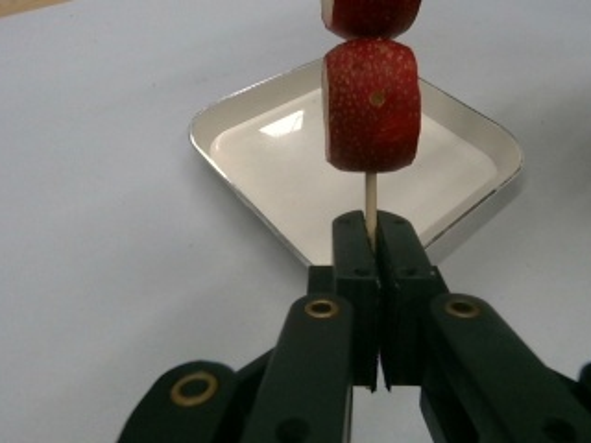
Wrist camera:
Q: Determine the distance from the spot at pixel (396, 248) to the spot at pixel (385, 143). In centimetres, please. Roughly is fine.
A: 2cm
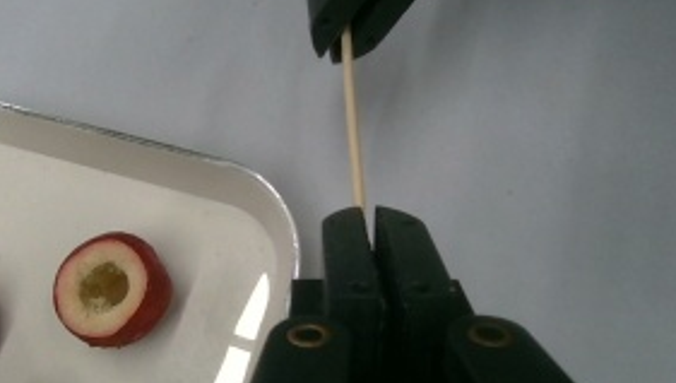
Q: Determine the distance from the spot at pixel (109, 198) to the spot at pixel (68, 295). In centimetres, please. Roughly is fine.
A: 4cm
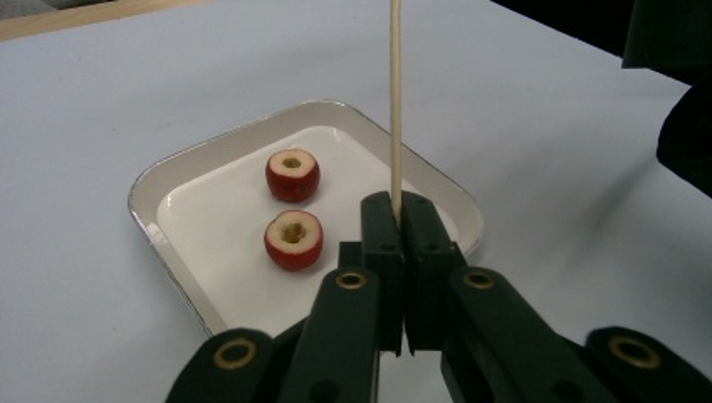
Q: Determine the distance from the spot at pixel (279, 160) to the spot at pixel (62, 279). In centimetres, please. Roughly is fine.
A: 12cm
